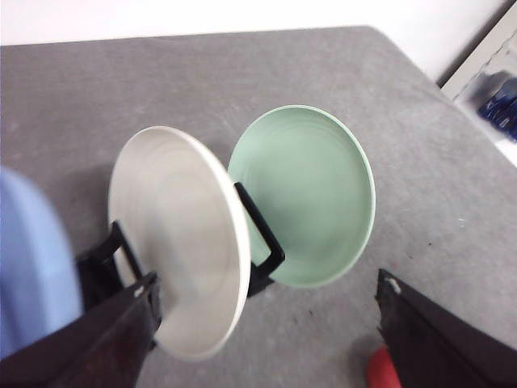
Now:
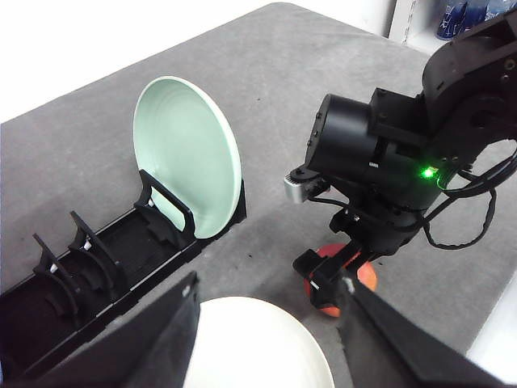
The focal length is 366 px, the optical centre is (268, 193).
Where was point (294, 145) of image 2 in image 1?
hidden
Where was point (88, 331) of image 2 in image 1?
hidden
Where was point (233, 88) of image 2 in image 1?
[319, 107]
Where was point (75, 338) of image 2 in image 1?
hidden
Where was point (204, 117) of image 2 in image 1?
[341, 168]
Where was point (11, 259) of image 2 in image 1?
[57, 223]
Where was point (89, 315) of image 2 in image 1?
hidden
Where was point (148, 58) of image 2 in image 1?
[238, 33]
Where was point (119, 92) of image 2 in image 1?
[204, 61]
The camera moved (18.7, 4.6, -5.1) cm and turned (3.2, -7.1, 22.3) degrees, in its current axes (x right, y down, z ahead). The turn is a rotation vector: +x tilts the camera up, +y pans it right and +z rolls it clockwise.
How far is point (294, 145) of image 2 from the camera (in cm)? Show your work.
Match in image 1: hidden, so can't triangulate
Estimated depth ≈ 62.4 cm
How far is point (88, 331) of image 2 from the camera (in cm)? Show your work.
Match in image 1: hidden, so can't triangulate
Estimated depth ≈ 40.6 cm
